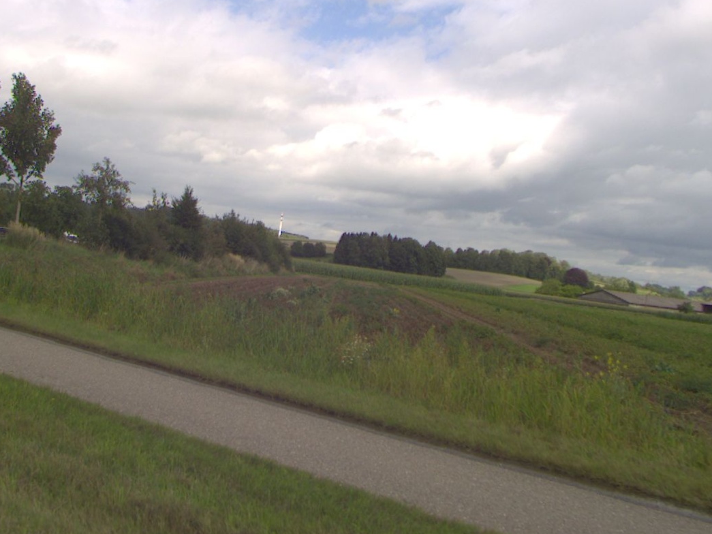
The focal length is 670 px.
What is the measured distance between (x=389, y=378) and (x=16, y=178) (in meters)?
25.8

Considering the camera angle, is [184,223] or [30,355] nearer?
[30,355]

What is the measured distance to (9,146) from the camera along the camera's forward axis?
93.6ft

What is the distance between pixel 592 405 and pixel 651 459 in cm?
87

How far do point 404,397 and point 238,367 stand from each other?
7.85ft

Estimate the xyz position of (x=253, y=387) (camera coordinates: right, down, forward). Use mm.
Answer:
(-1348, 1520, 8688)

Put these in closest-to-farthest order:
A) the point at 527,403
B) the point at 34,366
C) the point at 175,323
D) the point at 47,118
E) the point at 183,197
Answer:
the point at 34,366, the point at 527,403, the point at 175,323, the point at 47,118, the point at 183,197

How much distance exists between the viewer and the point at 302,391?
863 centimetres

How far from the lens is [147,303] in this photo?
503 inches

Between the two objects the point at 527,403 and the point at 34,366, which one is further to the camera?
the point at 527,403

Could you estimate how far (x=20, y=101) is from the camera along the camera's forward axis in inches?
1123

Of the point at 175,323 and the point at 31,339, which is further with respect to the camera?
the point at 175,323

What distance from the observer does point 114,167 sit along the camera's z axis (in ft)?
120

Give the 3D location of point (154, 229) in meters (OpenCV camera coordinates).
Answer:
(-13.34, -2.37, 43.15)

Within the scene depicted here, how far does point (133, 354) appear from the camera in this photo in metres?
9.82

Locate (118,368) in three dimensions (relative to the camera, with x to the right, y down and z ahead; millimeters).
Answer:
(-3214, 1335, 8779)

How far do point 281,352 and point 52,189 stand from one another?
47.8 m

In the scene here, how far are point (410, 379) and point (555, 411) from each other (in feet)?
6.10

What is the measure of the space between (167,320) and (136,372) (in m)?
3.26

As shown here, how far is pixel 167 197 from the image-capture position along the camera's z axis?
47542 mm

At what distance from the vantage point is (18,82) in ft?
94.8

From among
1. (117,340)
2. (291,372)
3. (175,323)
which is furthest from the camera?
(175,323)

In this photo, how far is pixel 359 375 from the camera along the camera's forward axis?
31.5 ft
